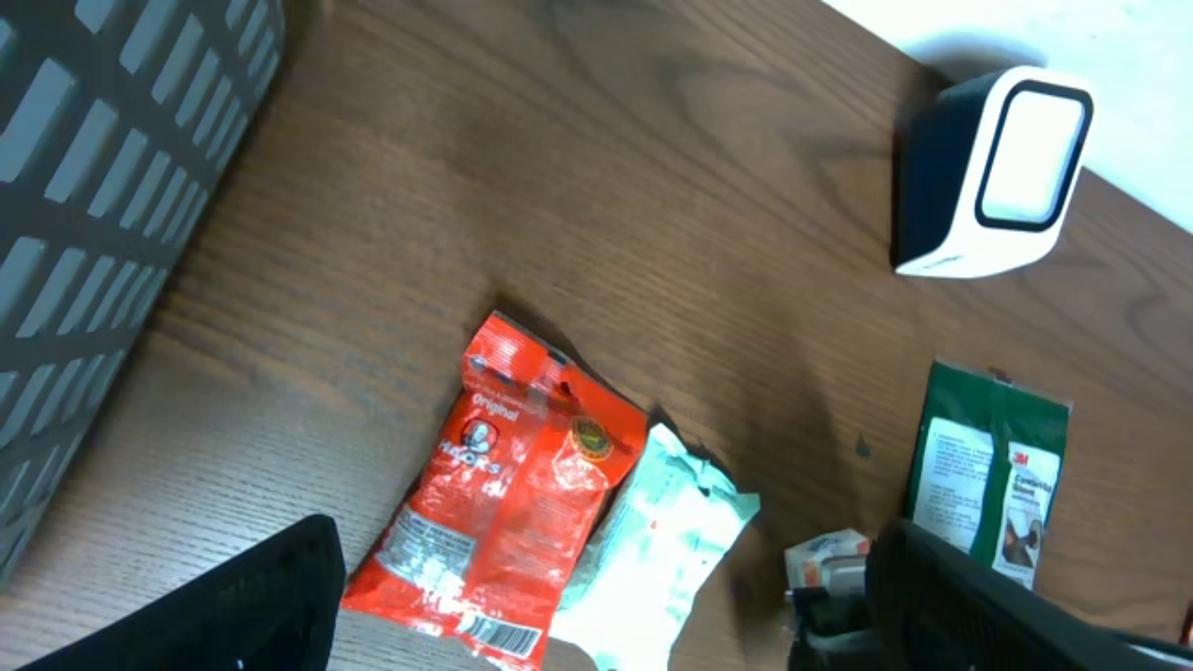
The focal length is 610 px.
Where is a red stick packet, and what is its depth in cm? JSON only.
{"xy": [466, 571], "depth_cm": 29.7}
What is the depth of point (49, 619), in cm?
27.3
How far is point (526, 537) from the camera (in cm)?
30.8
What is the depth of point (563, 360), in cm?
33.2
